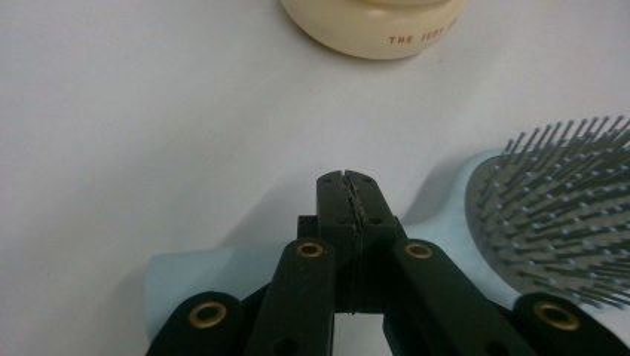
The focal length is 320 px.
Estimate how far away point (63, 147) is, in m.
0.13
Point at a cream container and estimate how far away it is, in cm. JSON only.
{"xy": [372, 25], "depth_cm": 14.9}
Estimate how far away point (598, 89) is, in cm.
19.4
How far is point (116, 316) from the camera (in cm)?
10.5
